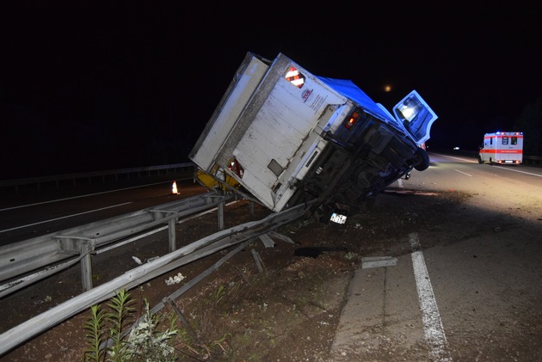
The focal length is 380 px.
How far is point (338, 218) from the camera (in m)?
6.902
